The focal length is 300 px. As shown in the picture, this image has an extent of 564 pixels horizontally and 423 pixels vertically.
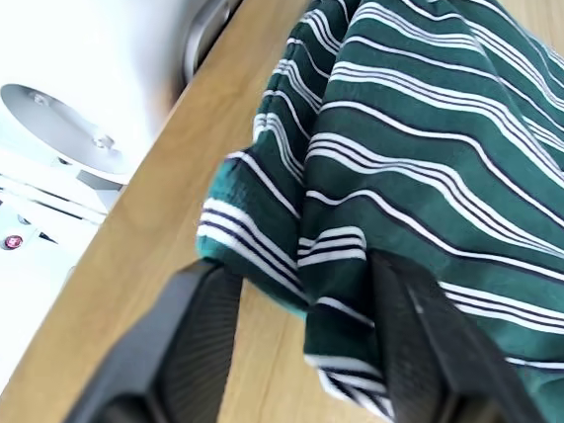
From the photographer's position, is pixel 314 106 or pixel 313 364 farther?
pixel 314 106

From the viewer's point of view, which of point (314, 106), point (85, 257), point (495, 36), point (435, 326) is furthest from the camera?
point (495, 36)

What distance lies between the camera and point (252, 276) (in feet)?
0.28

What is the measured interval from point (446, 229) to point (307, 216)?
0.06 metres

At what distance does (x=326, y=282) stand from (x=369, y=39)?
0.370ft

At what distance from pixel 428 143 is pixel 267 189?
72 millimetres

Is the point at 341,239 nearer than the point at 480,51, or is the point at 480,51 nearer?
the point at 341,239

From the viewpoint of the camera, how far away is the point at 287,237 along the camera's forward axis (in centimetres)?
9.4

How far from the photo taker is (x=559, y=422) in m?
0.10

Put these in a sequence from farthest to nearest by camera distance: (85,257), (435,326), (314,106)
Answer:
(314,106)
(85,257)
(435,326)

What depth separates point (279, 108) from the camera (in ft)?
0.40

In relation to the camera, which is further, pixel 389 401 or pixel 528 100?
pixel 528 100

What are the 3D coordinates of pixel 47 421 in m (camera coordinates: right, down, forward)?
(-0.057, 0.051, 0.068)

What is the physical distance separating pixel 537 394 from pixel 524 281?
41 millimetres

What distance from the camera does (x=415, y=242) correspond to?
0.349 feet

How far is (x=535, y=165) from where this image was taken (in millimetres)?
138

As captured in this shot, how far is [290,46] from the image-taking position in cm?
13.7

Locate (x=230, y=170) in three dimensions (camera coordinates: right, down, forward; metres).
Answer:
(-0.016, -0.013, 0.094)

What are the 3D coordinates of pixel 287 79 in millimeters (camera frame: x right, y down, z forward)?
(2, -55, 130)

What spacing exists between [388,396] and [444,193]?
0.251 feet

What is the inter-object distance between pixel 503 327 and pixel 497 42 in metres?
0.16

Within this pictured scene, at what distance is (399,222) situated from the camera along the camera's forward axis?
107 millimetres

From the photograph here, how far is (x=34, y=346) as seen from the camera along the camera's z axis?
0.08 m
